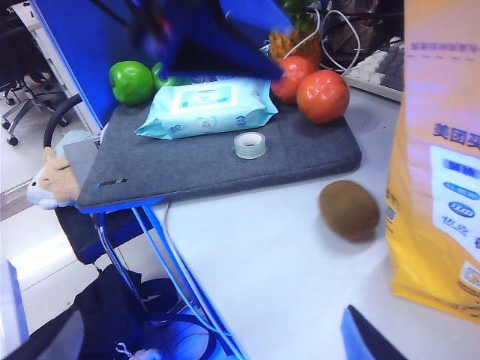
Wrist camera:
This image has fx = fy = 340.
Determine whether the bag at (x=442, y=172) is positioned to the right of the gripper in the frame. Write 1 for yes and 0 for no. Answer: 1
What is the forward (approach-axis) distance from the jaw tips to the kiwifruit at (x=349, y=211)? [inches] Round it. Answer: 9 in from the fingertips.
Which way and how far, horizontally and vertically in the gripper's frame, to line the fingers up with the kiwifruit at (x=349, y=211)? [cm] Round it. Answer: Move the gripper 12 cm to the right and 14 cm down.
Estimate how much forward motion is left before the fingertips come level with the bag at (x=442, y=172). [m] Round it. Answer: Around 0.11 m to go.
